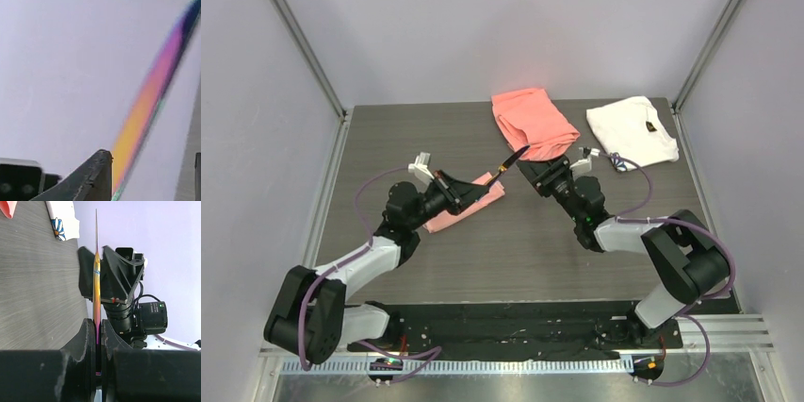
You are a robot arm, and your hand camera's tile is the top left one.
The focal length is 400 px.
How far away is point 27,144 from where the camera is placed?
29.68 inches

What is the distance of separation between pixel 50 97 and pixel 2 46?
127 millimetres

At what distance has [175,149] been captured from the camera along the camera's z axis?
0.773 meters

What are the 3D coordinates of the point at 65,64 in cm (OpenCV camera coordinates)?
(-6.4, -6.8, 77.9)

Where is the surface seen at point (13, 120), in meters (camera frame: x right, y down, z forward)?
(-0.154, 0.037, 0.757)

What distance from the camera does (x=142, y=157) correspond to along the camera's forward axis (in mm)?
770

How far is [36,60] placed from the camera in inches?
30.49

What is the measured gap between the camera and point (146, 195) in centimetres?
76.0

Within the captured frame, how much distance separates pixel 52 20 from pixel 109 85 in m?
0.163

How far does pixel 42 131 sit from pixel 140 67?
226 mm

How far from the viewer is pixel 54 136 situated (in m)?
0.760

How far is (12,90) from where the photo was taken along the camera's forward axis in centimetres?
76.3

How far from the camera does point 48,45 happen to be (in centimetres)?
78.0

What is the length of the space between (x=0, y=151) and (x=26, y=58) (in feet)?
0.573

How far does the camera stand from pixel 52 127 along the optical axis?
2.502ft

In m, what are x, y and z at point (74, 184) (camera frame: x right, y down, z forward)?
(-0.007, 0.023, 0.112)

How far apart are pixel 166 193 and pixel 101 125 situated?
7.12 inches

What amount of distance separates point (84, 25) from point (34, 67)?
12.5cm
